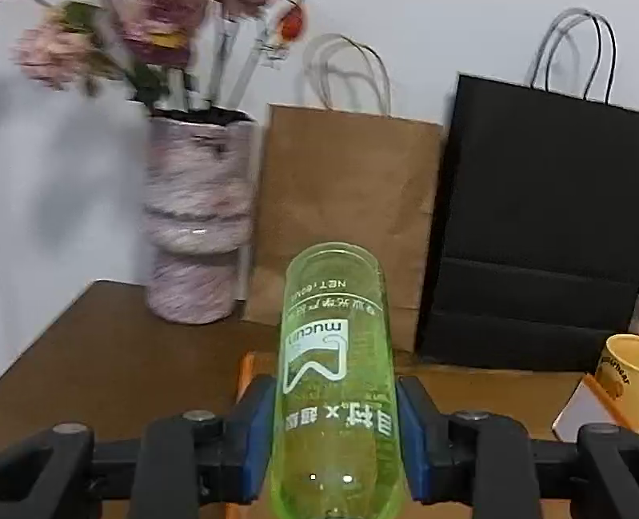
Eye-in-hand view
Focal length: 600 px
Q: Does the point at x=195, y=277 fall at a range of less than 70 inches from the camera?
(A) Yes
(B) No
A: (A) Yes
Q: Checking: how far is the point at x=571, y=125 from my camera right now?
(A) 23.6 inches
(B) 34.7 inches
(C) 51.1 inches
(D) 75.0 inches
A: (A) 23.6 inches
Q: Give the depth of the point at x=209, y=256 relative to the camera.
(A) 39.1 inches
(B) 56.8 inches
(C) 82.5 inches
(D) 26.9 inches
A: (D) 26.9 inches
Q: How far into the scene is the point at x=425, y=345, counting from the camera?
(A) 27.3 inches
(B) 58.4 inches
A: (A) 27.3 inches
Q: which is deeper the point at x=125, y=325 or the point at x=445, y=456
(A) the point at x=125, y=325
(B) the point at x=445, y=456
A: (A) the point at x=125, y=325
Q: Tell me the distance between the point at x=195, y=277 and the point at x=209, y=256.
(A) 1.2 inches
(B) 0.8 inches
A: (A) 1.2 inches
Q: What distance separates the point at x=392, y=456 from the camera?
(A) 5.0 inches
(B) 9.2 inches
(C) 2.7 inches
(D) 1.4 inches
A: (A) 5.0 inches
